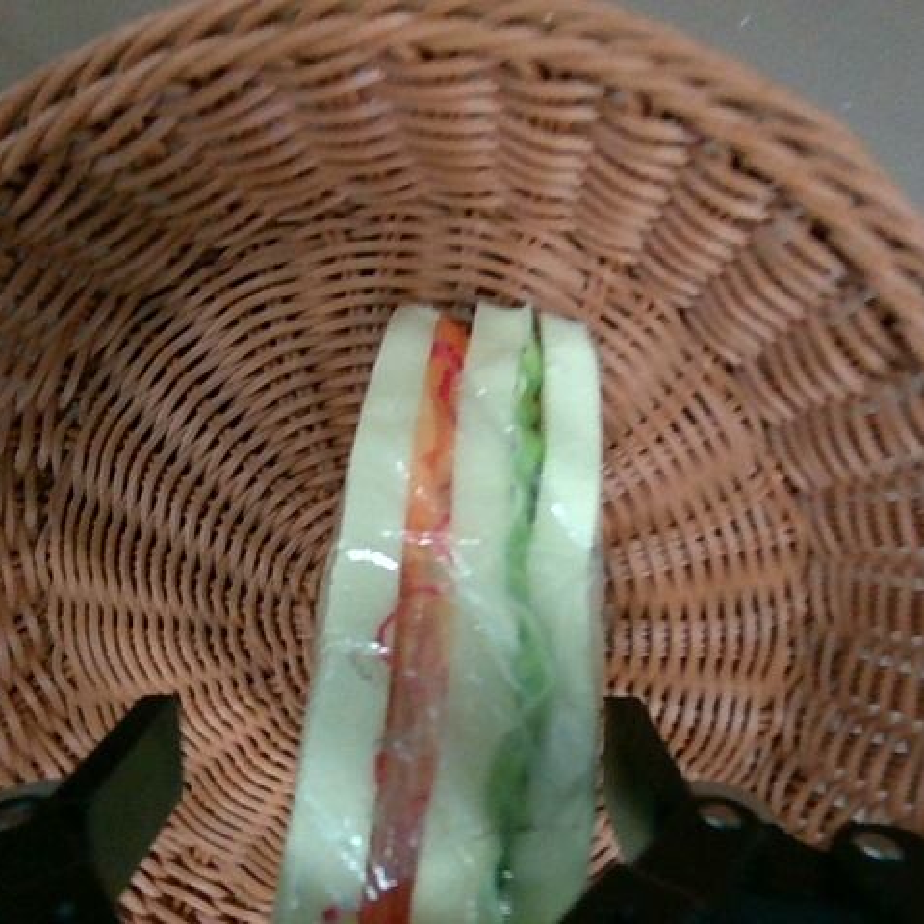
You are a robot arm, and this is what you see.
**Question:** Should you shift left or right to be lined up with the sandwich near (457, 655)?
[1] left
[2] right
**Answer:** 2

